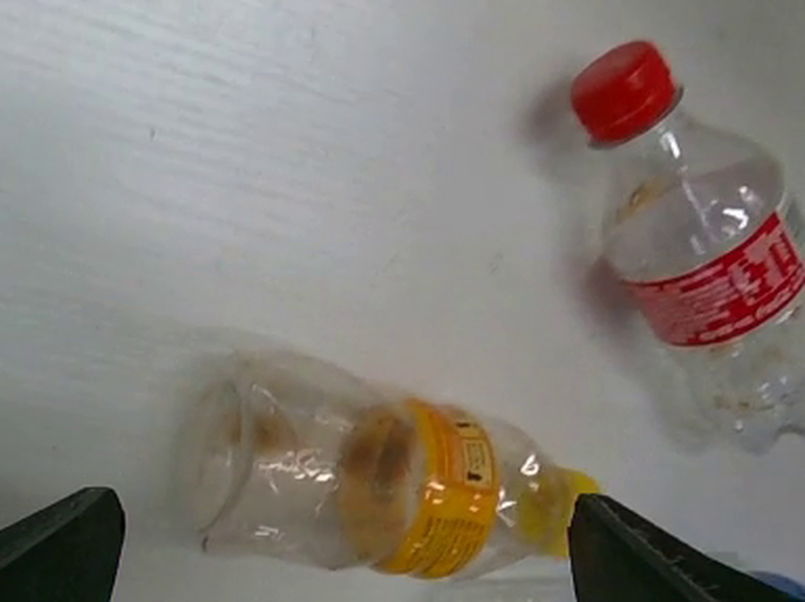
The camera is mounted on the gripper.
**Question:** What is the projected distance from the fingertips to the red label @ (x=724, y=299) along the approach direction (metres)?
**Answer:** 0.118

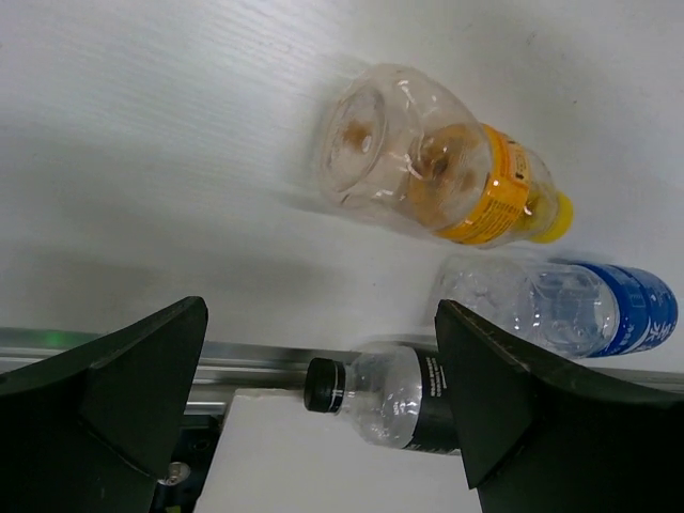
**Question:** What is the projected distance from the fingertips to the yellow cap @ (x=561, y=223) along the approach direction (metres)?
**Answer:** 0.079

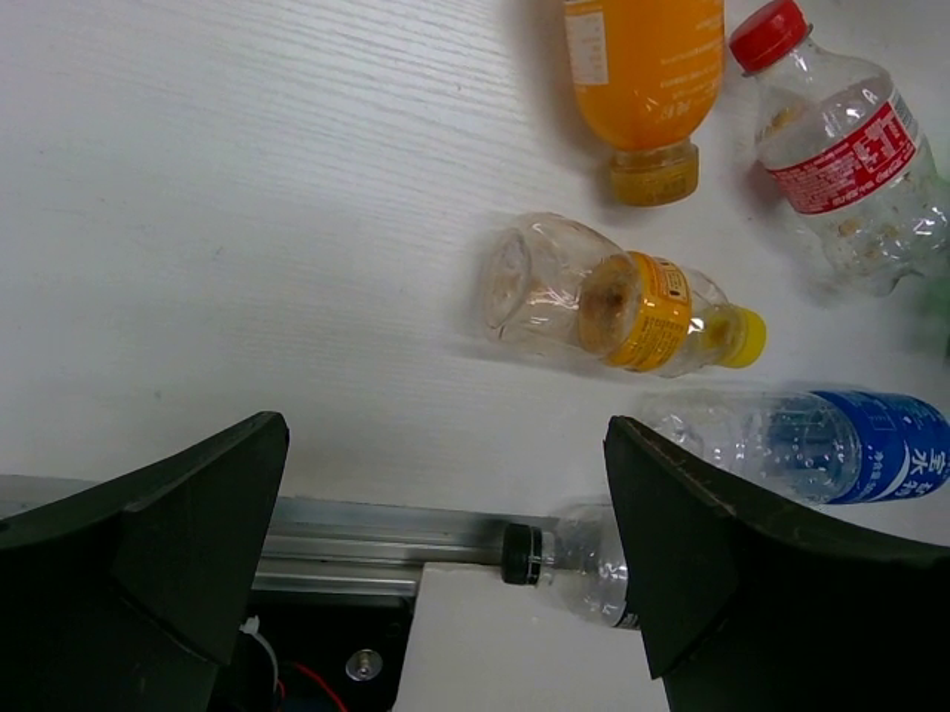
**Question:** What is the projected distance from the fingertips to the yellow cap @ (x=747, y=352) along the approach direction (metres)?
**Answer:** 0.108

